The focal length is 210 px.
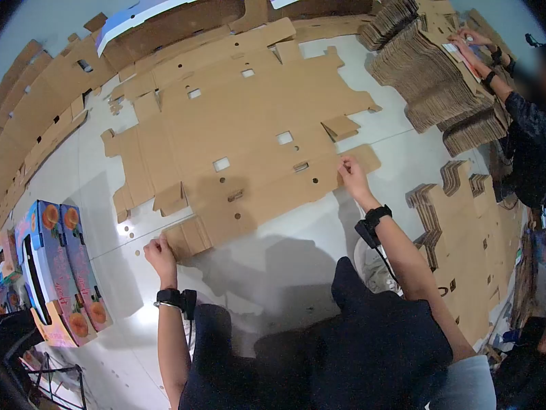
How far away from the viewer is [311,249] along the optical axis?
491 millimetres

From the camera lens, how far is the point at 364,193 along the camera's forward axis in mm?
404

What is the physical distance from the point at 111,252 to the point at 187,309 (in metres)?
0.303

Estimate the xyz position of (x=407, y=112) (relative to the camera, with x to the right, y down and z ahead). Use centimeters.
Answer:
(47.2, -32.2, 56.9)

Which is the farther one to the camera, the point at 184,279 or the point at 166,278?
the point at 184,279

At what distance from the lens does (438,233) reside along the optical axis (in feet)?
1.537

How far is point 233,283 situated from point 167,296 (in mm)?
168

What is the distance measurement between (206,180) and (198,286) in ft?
0.867

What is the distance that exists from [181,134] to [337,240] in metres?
0.503

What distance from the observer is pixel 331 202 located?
0.507 metres

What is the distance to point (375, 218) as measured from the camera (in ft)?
1.265

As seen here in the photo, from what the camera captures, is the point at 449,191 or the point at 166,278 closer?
the point at 166,278

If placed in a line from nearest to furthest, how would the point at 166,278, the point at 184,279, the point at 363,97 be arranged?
the point at 166,278 < the point at 184,279 < the point at 363,97

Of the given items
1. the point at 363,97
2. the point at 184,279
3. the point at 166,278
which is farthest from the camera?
the point at 363,97

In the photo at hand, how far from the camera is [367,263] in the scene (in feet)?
1.467

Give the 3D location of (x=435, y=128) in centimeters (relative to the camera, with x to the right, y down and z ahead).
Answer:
(61.7, -28.6, 57.4)

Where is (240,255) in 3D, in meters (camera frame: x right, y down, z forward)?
(-0.076, 0.117, 0.473)

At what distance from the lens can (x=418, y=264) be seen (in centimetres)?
27.0

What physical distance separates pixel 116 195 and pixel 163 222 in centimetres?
16.9

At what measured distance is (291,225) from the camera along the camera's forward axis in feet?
1.592

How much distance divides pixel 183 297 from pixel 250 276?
16.4 centimetres

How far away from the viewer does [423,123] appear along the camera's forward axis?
526mm

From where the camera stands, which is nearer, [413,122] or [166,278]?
[166,278]
